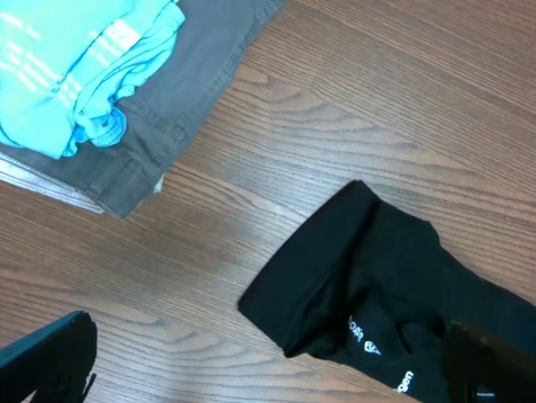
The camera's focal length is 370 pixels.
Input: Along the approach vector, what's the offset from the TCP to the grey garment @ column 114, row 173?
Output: About 8.3 inches.
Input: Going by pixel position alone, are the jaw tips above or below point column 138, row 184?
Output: Below.
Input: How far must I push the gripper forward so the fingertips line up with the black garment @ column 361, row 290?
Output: About 9.8 inches.
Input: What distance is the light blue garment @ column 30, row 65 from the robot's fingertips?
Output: About 11.6 inches.
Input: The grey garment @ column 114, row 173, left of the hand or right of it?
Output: Left.
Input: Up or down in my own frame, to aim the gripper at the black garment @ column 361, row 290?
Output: Down.
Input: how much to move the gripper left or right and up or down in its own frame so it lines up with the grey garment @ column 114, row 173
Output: Left 5.1 inches, down 1.5 inches.
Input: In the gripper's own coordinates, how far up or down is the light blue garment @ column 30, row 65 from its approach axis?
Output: Up 1.8 inches.
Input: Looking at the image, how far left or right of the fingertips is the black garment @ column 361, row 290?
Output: Right 3.9 inches.
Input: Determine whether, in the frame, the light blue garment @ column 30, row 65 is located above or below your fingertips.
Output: Above.
